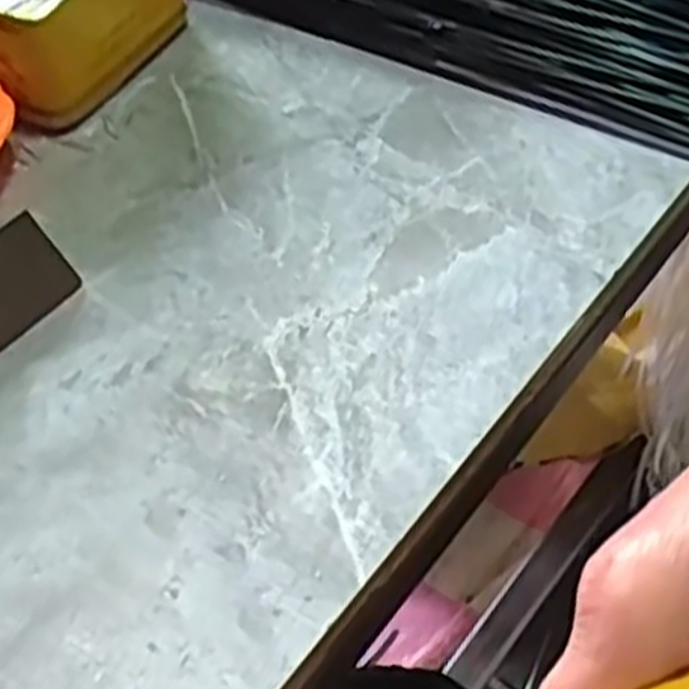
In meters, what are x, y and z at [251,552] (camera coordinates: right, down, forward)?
(-0.031, 0.069, 0.344)

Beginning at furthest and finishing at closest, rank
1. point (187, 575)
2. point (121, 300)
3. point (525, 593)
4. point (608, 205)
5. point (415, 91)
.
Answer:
point (525, 593), point (415, 91), point (608, 205), point (121, 300), point (187, 575)

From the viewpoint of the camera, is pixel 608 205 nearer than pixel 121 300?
No

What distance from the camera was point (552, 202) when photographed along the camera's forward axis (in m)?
0.460

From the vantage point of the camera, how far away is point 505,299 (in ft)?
1.385

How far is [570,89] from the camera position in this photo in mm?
504

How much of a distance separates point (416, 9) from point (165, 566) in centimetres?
31.6

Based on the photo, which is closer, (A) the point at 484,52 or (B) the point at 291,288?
(B) the point at 291,288

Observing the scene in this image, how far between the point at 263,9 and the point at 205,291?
7.95 inches

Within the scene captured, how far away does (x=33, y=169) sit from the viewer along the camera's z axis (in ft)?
1.507

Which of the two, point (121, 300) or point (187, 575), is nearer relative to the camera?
point (187, 575)

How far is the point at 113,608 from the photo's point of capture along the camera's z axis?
329 mm

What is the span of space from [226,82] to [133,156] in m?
0.069

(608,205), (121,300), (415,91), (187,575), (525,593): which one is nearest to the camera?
(187,575)

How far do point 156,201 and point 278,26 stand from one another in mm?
146

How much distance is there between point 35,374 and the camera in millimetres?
388

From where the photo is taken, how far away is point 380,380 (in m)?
0.392

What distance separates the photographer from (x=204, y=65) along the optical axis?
517mm

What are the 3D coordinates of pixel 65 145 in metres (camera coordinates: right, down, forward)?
(-0.127, -0.091, 0.475)

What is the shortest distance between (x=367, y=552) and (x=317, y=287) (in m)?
0.121

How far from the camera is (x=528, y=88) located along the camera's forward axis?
50.6 cm

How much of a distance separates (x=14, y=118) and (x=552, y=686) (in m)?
0.352

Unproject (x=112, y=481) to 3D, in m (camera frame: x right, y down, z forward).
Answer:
(-0.080, 0.047, 0.359)
